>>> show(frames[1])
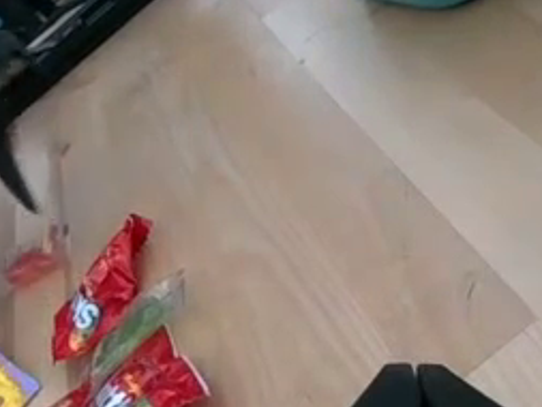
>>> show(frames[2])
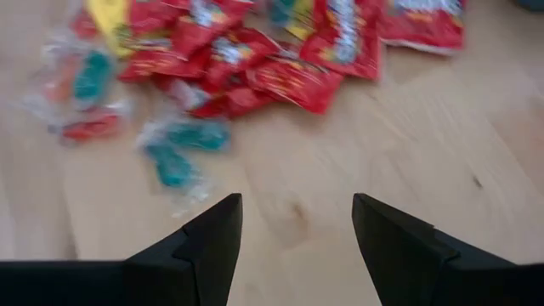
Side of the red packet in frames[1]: left.
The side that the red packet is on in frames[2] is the right.
